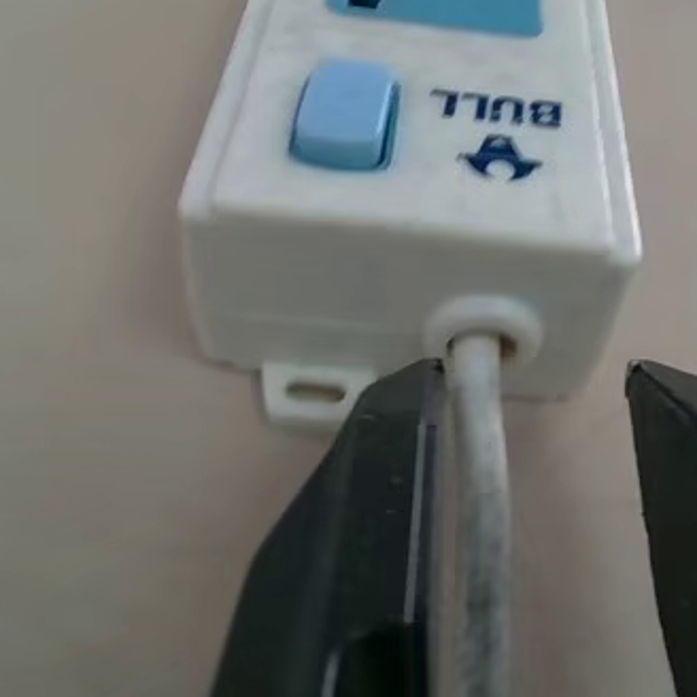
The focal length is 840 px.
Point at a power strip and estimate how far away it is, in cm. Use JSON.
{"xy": [409, 175], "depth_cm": 9.8}
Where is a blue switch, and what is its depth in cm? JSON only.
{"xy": [349, 105], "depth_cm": 9.9}
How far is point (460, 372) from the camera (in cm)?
10.2
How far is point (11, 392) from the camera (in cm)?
10.9
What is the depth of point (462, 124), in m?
0.104
